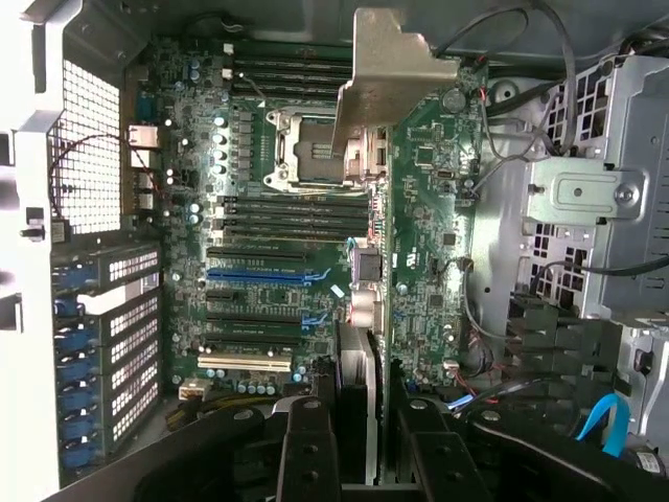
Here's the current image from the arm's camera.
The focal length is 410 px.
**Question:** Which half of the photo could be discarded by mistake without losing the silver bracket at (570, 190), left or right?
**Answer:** left

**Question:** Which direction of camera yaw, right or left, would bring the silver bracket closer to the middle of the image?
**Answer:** right

